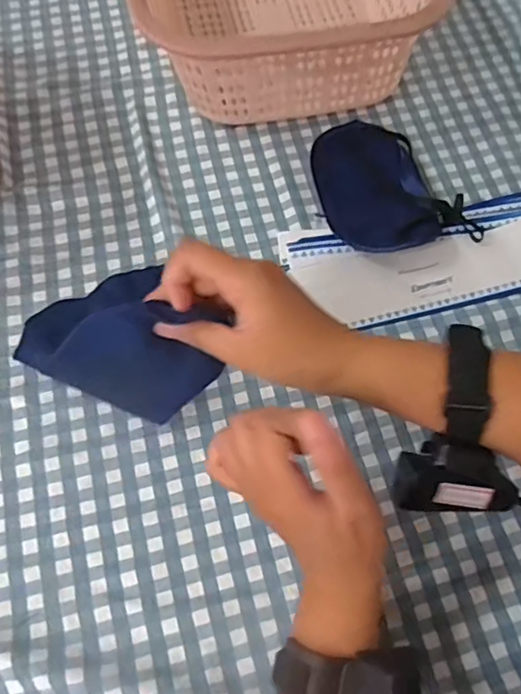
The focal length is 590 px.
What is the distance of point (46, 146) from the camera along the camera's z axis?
1.932 ft

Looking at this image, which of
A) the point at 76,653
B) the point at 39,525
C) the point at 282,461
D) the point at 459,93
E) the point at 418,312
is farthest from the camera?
the point at 459,93

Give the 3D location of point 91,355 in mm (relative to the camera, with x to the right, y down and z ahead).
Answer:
(-110, 8, 406)

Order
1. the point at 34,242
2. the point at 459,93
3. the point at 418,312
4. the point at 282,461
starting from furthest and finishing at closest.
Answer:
the point at 459,93
the point at 34,242
the point at 418,312
the point at 282,461

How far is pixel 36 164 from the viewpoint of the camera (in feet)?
1.899

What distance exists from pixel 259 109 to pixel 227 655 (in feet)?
1.521

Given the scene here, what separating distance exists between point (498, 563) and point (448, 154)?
38.0 centimetres

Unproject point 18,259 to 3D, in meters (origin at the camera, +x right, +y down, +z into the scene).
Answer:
(-0.198, -0.069, 0.526)

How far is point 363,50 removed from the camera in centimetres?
51.4

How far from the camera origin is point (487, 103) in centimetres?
59.1

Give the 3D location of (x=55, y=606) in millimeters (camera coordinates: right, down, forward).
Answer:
(-132, 171, 387)

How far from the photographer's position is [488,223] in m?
0.501

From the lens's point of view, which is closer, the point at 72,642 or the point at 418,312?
the point at 72,642

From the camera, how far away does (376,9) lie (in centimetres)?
63.3

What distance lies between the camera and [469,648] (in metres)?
0.353

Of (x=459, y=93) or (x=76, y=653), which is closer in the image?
(x=76, y=653)

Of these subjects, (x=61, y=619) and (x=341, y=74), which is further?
(x=341, y=74)

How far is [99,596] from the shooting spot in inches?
15.25

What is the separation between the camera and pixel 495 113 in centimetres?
58.4

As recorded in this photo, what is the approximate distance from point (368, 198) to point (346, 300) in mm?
101

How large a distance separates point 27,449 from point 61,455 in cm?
2.5

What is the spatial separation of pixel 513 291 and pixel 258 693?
364 millimetres

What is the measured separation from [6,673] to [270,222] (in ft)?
1.277
